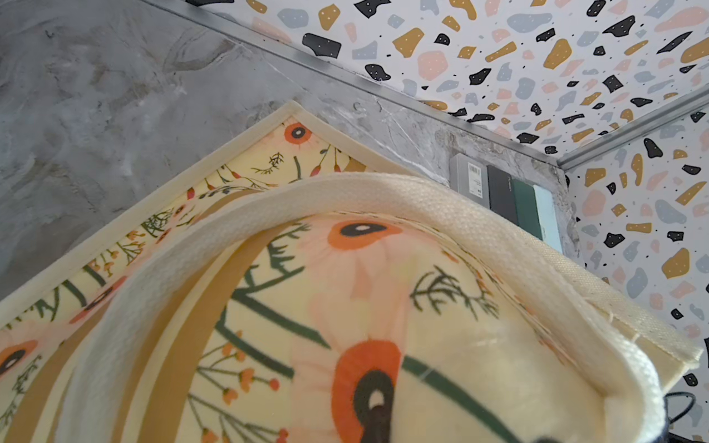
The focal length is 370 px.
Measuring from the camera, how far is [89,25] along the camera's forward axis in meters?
0.402

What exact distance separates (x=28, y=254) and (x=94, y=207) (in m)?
0.055

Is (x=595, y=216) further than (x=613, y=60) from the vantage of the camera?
Yes

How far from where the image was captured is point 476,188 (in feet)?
2.001

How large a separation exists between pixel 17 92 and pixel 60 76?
34mm

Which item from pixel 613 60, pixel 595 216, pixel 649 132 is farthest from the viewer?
pixel 595 216

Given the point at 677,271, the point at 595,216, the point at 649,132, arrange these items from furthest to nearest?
the point at 595,216 → the point at 649,132 → the point at 677,271

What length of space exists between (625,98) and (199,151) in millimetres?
763

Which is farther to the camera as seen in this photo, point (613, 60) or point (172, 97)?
point (613, 60)

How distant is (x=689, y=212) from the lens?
669 mm

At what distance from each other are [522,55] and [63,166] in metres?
0.600

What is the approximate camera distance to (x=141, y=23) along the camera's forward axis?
429mm

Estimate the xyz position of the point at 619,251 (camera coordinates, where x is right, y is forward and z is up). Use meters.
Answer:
(0.599, 0.774, -0.065)

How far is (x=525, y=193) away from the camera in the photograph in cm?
68.4

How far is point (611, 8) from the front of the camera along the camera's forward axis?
19.26 inches

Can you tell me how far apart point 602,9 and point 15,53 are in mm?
679

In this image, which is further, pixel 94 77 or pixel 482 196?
pixel 482 196

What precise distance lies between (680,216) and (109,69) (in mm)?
954

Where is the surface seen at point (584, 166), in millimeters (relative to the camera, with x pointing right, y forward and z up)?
(566, 851, 126)

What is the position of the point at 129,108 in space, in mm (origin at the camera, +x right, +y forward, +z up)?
(-217, 399, 104)

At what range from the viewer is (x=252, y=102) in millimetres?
469

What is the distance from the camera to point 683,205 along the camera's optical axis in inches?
26.79

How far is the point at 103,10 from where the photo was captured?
0.413 metres
